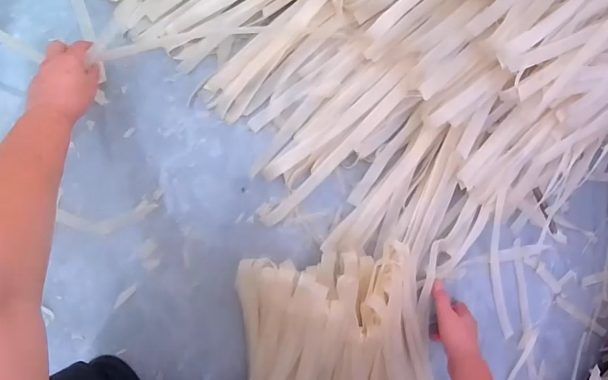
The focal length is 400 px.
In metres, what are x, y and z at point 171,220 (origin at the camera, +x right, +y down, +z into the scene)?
(-0.168, 0.037, 0.487)

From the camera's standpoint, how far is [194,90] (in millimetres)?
489

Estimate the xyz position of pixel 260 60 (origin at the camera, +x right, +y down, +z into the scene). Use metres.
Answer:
(-0.048, -0.162, 0.477)

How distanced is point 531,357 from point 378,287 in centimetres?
40.9

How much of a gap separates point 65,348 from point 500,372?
71.8 cm

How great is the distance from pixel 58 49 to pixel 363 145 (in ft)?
1.27

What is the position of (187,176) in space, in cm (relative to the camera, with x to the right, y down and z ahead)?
(-14.8, -1.9, 49.2)

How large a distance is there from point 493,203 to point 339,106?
0.26 meters

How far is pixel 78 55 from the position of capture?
37.2 centimetres

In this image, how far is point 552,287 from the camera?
1.976 feet

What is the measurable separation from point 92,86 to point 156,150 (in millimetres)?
130

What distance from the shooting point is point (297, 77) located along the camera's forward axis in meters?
0.49

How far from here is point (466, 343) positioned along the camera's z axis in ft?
1.48

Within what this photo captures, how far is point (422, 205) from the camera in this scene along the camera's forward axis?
1.733 feet

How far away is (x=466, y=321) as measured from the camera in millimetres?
495

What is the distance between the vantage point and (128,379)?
0.46 m

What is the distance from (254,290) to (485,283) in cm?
37.2

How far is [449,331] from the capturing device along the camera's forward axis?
1.549 ft
